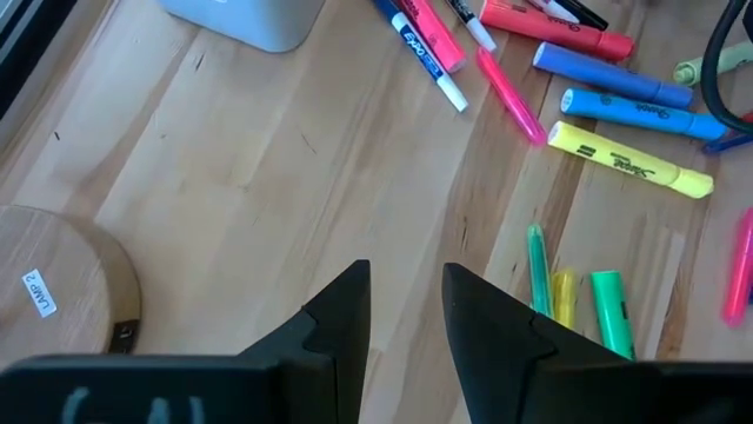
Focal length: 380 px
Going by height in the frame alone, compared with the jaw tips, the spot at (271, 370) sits lower.
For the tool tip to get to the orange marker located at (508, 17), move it 8.8 centimeters to the right, 10.0 centimeters up and 22.7 centimeters forward.
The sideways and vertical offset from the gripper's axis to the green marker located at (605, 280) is 14.6 centimeters to the right and 7.6 centimeters down.
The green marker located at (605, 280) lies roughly 21.2 centimeters from the fingertips.
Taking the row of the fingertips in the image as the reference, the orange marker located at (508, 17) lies above it.
